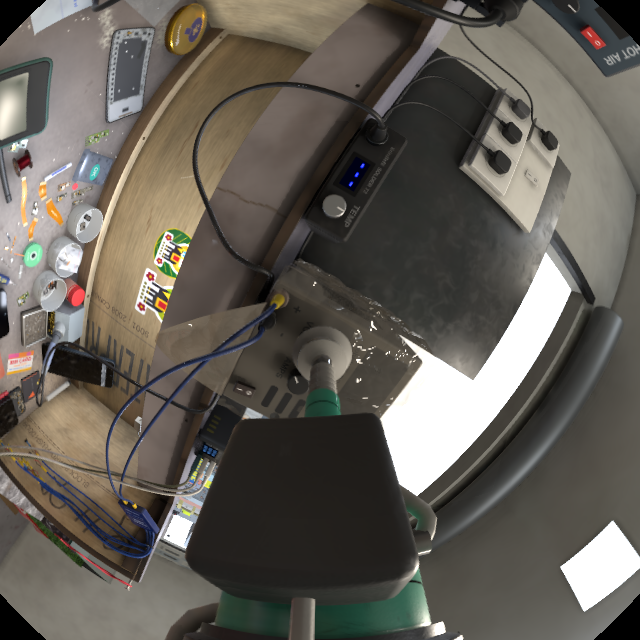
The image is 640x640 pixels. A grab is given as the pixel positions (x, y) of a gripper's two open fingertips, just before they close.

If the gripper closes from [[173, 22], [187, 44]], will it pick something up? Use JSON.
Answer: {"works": true}

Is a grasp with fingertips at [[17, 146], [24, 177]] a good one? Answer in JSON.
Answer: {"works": true}

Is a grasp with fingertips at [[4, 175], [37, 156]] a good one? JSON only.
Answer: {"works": true}

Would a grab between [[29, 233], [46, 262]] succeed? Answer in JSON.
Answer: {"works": false, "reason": "slips"}

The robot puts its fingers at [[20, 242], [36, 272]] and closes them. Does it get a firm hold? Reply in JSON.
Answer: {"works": true}

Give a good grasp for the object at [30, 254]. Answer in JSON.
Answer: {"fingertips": [[26, 236], [39, 270]]}

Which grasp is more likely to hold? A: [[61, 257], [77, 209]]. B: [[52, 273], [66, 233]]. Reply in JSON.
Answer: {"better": "B", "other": "finger_hits_object"}

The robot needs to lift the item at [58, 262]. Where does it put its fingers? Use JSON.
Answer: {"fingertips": [[57, 271], [66, 236]]}

